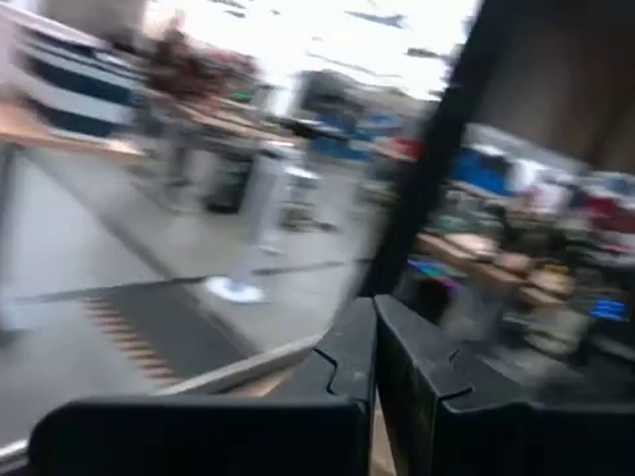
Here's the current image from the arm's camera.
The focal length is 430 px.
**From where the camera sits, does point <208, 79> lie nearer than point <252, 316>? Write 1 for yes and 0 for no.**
0

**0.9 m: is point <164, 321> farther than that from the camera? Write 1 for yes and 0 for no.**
1

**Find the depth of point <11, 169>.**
1.61 m

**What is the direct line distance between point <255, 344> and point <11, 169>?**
1.25 m

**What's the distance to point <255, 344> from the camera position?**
2.14 m

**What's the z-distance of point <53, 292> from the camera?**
1.97 m

